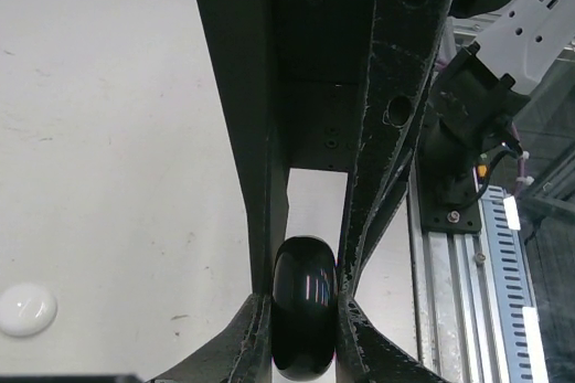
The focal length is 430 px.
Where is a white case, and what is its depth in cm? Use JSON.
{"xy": [25, 310], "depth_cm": 38.3}
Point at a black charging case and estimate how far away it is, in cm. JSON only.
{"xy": [306, 302], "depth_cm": 12.9}
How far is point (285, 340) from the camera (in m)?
0.13
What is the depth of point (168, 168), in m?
0.49
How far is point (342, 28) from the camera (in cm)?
14.1
